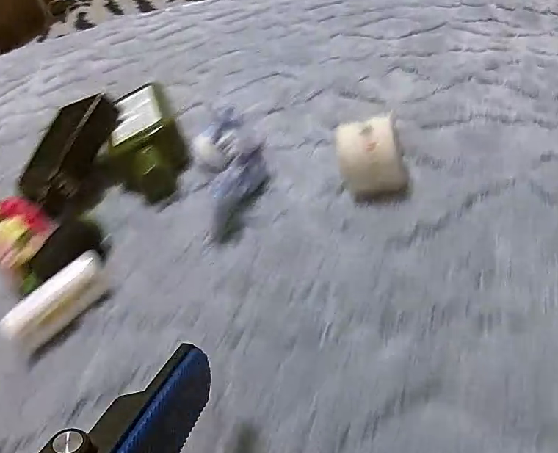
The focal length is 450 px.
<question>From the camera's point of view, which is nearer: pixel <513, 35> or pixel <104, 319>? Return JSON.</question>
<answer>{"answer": "pixel <104, 319>"}</answer>
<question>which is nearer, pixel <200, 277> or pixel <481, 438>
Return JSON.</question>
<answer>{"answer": "pixel <481, 438>"}</answer>
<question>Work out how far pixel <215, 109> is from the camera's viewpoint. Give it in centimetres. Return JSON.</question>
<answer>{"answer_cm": 31.3}</answer>
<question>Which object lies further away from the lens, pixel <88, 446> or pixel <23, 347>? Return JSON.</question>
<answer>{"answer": "pixel <23, 347>"}</answer>
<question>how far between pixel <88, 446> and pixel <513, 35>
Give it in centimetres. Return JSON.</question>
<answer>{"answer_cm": 40.8}</answer>
